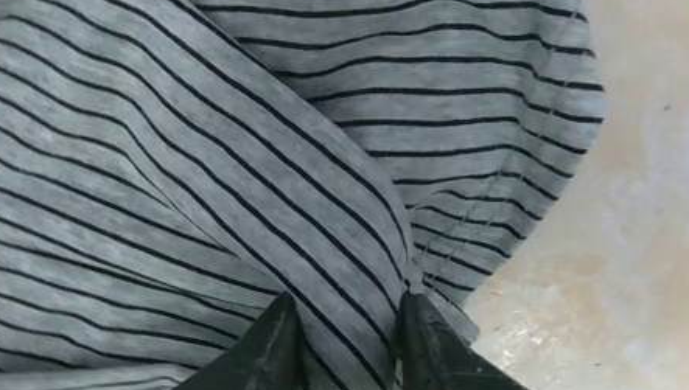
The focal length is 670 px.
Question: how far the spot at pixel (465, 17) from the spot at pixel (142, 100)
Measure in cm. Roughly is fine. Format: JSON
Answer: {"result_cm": 7}

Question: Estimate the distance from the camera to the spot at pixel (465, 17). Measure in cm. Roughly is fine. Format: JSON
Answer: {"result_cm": 15}

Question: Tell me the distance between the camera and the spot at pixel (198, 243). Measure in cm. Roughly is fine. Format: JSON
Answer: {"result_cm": 15}

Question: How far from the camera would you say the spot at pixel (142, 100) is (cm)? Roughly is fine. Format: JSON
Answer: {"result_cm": 15}

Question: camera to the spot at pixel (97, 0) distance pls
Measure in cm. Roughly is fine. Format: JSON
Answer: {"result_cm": 15}

